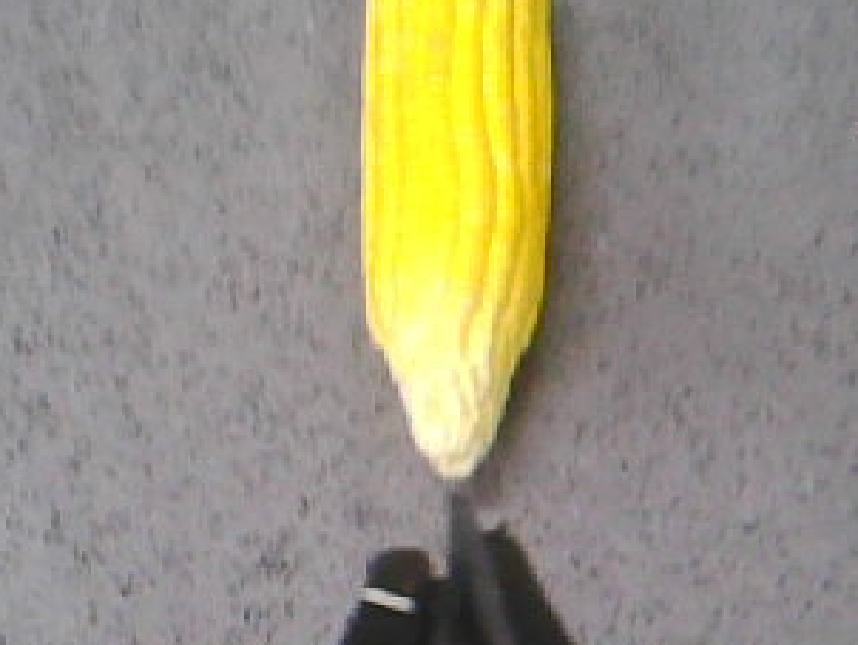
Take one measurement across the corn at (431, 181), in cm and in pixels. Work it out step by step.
Physical span ≈ 4.4 cm
Endpoints: (365, 181), (549, 181)
Span in pixels = 549 − 365 = 184 px
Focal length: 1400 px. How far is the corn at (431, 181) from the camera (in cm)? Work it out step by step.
Distance = focal length × physical span ÷ span in pixels = 1400 × 4.4 ÷ 184 = 33.5 cm
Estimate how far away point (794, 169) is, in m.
0.38
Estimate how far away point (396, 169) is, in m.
0.33
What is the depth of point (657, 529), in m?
0.31
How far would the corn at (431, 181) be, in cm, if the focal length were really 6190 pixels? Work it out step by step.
Distance = focal length × physical span ÷ span in pixels = 6190 × 4.4 ÷ 184 = 148.0 cm
